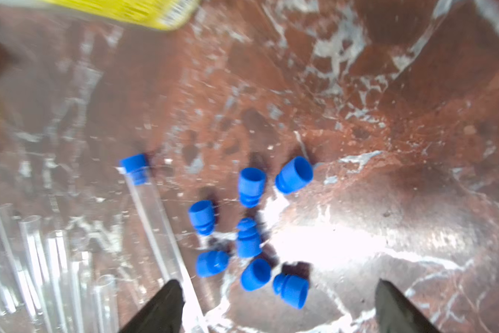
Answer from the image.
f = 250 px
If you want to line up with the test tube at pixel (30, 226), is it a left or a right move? left
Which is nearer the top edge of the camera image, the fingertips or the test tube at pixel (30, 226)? the test tube at pixel (30, 226)
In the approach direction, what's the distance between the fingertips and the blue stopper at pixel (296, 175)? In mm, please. ~52 mm
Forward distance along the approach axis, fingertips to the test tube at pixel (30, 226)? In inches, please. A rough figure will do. ~6 in
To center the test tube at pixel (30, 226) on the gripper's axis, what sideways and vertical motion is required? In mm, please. left: 291 mm and down: 119 mm
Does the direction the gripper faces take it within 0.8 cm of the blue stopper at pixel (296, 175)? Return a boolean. false
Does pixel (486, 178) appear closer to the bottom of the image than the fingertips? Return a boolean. false
